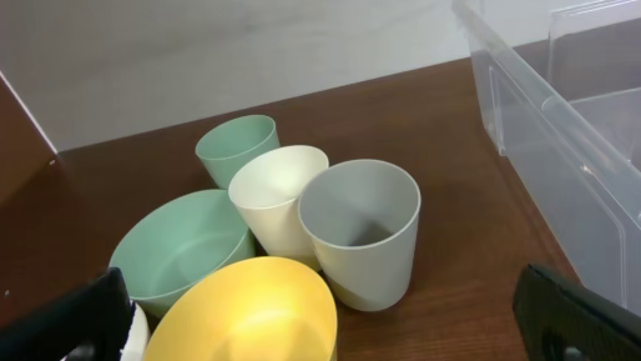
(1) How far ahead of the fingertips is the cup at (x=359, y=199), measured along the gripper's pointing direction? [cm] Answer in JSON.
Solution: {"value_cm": 17.2}
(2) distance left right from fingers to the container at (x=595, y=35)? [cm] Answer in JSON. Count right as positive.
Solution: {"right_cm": 27.2}
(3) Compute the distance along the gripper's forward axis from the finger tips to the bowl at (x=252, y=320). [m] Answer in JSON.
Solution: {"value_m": 0.134}
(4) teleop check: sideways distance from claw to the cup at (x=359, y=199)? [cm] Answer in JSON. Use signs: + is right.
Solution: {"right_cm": 2.4}
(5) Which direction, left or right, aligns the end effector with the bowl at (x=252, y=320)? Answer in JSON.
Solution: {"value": "left"}
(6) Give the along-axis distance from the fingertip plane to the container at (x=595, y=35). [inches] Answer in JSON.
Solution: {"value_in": 13.5}
